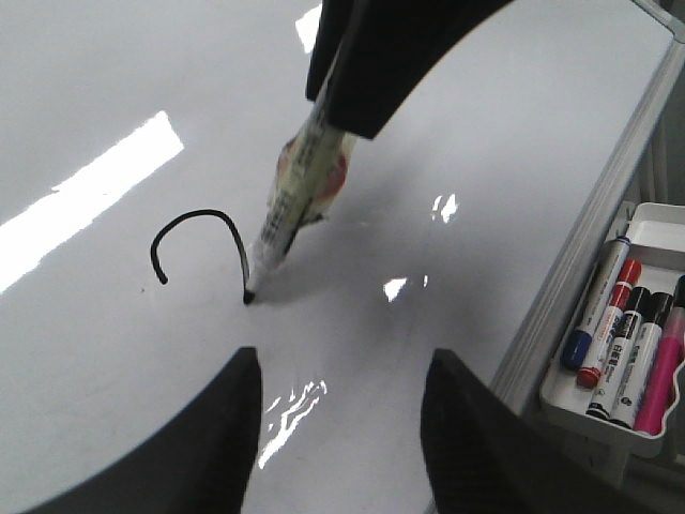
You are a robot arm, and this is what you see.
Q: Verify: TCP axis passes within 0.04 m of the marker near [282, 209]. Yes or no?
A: yes
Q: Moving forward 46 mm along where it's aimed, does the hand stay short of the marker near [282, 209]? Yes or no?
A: yes
